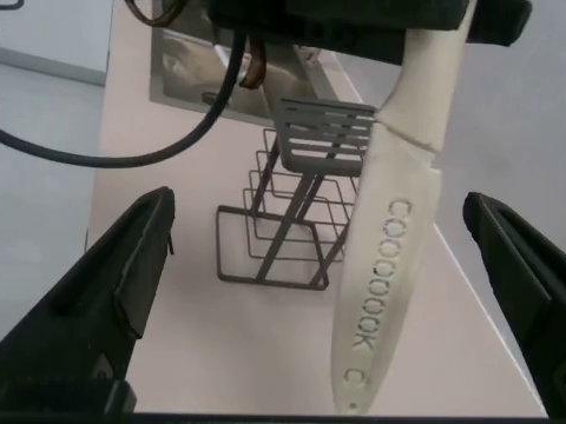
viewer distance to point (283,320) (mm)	494
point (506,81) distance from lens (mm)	626
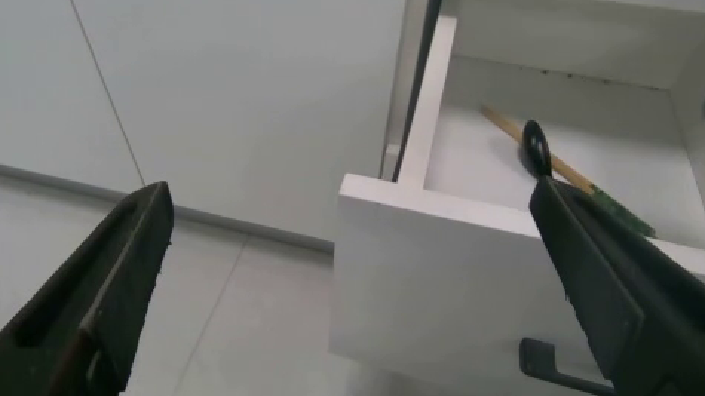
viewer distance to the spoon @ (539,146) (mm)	544
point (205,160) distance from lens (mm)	715
